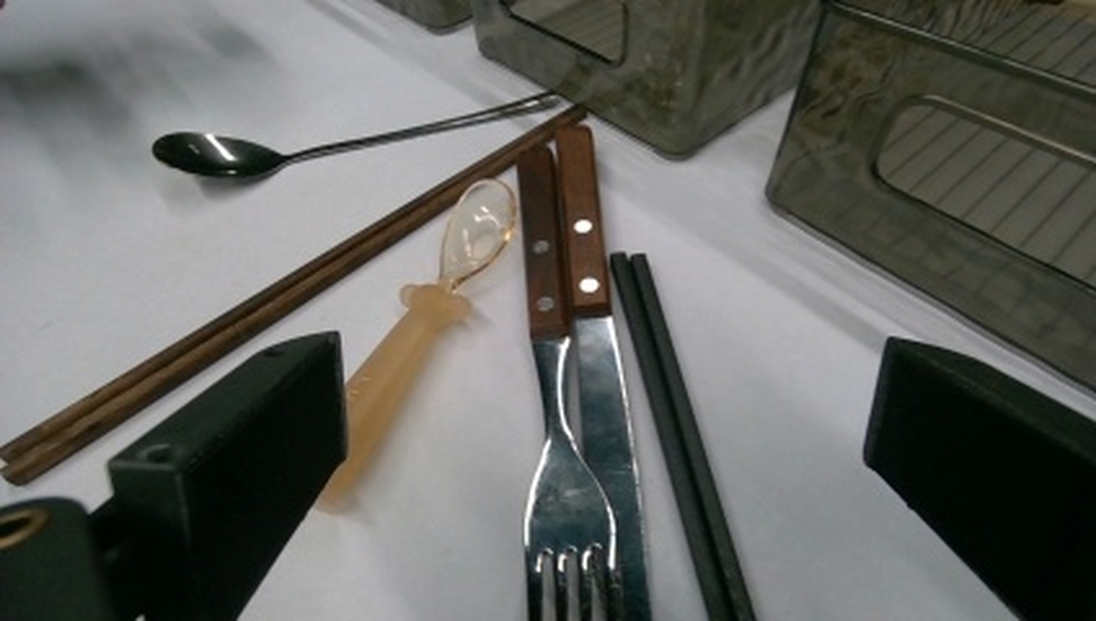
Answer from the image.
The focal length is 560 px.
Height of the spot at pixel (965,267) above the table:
2 cm
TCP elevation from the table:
6 cm
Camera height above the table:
15 cm
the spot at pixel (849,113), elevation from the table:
5 cm
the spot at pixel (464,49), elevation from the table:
0 cm
